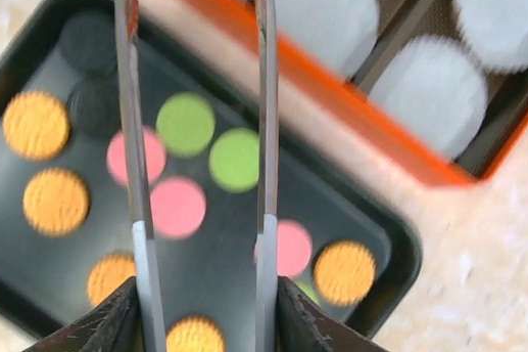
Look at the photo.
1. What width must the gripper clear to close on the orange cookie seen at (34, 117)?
About 4.8 centimeters.
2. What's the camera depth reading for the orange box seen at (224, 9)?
About 30.4 centimeters.
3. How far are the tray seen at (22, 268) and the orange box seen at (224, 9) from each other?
About 24.4 centimeters.
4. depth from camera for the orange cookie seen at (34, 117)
About 32.7 centimeters.
